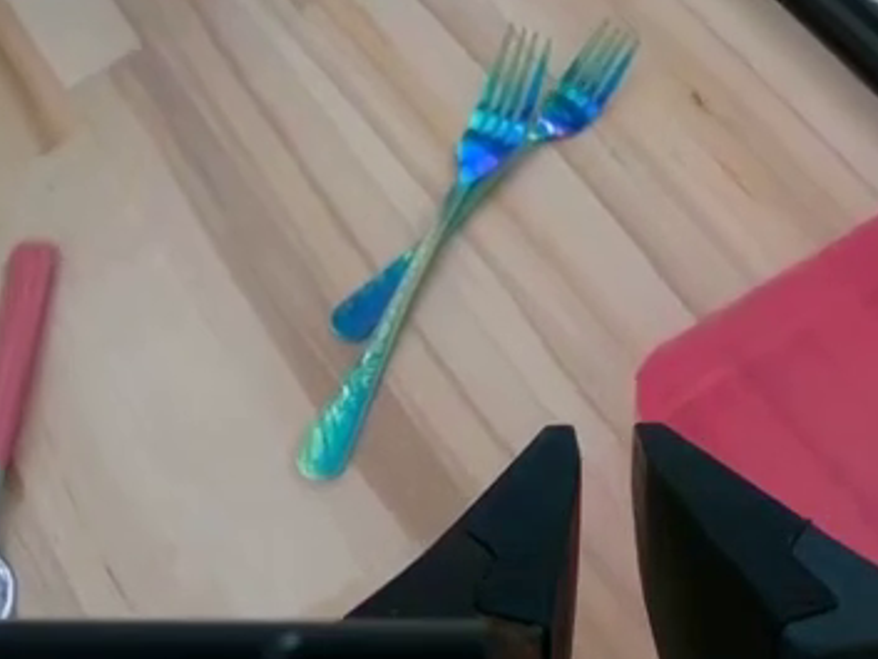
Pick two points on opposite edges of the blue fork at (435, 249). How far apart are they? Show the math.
Real span ≈ 21.7 cm
Opposite edges: (323, 478), (539, 41)
Span in the image = sqrt((539 - 323)^2 + (478 - 41)^2) = 487 px
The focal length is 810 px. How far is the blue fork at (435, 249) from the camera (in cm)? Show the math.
Depth = focal length * real span / span in the image = 810 * 21.7 / 487 = 36.1 cm
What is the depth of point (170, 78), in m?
0.378
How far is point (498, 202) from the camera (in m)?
0.348
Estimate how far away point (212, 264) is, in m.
0.344
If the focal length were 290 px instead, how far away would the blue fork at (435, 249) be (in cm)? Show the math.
Depth = focal length * real span / span in the image = 290 * 21.7 / 487 = 12.9 cm
